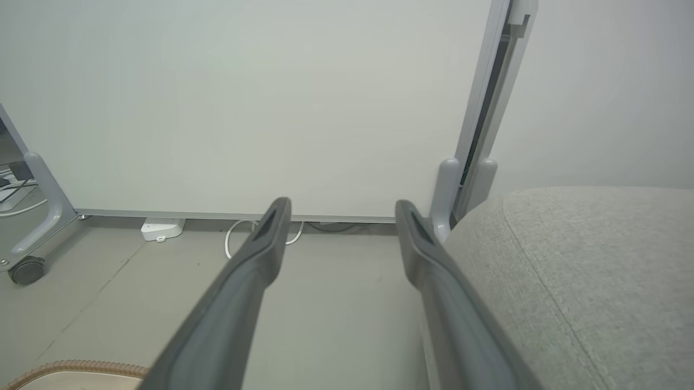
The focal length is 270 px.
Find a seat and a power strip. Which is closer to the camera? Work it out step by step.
Seat: pixel (585, 260), depth ≈ 18.7 cm
Power strip: pixel (160, 227), depth ≈ 68.8 cm
Compare the depths: 18.7 < 68.8
Answer: seat
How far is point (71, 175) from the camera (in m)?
0.613
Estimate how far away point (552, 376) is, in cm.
15.0
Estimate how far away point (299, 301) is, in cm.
54.9
